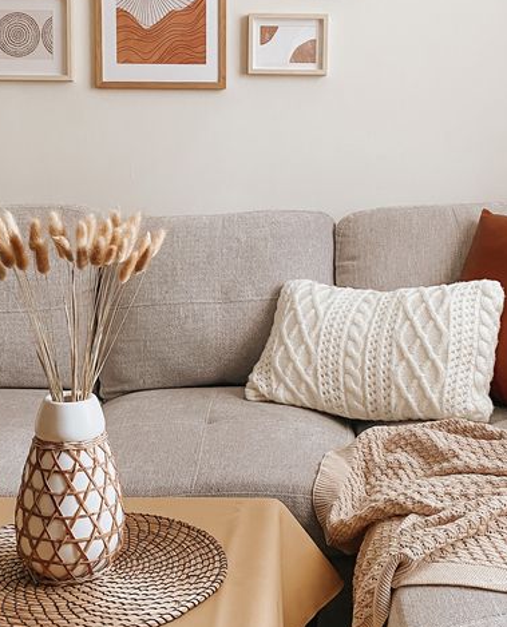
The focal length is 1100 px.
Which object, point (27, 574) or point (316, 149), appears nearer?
point (27, 574)

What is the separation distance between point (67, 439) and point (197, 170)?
5.56 ft

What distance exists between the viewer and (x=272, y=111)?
291cm

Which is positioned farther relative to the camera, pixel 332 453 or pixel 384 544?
pixel 332 453

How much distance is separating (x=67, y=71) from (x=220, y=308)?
81 cm

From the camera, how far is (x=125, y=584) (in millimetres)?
1389

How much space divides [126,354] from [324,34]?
987 millimetres

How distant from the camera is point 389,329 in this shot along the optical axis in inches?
93.2

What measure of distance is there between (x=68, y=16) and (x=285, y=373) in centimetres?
115

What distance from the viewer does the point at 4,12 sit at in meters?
2.88

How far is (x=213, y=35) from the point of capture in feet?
9.39

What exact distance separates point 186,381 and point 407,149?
88 cm

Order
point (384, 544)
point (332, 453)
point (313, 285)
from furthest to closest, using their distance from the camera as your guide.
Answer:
point (313, 285) > point (332, 453) > point (384, 544)

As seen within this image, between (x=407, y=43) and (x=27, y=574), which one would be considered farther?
(x=407, y=43)

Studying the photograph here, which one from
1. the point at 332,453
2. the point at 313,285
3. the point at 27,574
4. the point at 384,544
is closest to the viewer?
the point at 27,574

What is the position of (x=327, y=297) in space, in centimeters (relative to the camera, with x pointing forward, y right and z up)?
(247, 16, 4)

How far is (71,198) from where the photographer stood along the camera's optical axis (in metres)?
2.97

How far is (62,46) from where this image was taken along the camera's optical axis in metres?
2.89

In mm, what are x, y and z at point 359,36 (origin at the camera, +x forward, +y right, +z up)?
(2868, 279, 731)

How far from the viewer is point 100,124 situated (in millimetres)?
2929

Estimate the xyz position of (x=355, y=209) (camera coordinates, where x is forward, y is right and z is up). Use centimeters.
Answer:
(295, 27, 28)

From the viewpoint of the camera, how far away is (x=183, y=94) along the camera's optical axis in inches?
114

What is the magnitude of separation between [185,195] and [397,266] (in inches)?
26.1
